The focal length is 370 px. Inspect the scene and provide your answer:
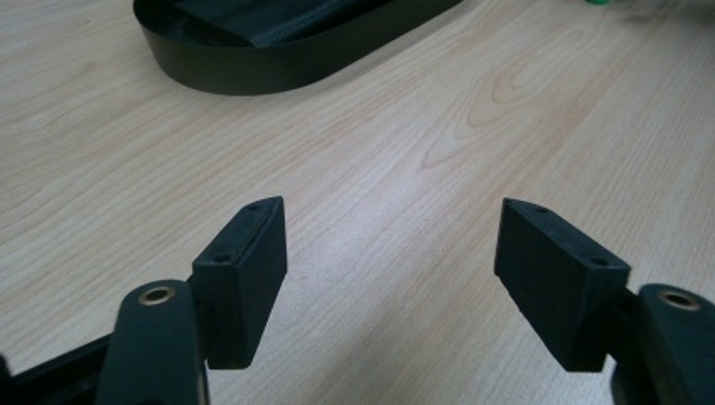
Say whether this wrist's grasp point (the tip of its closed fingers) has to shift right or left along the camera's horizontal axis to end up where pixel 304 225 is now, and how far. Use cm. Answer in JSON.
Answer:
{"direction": "left", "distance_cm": 3.4}

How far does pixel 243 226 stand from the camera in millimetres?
83

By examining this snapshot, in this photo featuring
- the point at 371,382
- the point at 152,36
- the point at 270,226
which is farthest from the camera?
the point at 152,36

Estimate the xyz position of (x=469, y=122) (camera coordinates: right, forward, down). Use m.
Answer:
(0.065, 0.213, -0.047)

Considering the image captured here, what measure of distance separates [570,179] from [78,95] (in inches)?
11.32

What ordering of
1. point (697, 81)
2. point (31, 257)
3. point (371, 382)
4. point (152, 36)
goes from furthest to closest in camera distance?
point (697, 81), point (152, 36), point (31, 257), point (371, 382)

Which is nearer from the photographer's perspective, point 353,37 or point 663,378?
point 663,378

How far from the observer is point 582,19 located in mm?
297

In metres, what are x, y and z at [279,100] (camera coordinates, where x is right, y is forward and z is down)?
(-0.048, 0.222, -0.062)

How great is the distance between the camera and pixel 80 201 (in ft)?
0.56

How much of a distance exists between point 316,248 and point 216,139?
0.09 meters

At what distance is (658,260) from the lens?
0.518 feet

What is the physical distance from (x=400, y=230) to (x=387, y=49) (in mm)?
155

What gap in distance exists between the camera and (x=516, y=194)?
0.590 ft

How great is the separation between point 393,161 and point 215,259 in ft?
0.44

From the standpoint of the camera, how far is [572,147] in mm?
201

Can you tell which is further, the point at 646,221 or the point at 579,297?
the point at 646,221

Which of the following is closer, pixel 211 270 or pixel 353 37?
pixel 211 270

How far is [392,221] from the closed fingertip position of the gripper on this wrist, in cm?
5.5

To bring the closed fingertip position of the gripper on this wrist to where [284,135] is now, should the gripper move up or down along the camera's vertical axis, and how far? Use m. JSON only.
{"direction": "up", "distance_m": 0.045}

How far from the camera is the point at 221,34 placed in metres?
0.23

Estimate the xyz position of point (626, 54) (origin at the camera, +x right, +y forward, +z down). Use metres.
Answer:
(0.195, 0.263, -0.107)

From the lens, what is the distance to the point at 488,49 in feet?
0.86

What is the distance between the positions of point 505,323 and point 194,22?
0.858 feet

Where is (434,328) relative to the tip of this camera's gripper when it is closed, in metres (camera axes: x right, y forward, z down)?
(0.019, 0.025, 0.040)

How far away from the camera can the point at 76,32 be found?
26.9 cm

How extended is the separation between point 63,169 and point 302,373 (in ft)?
0.53
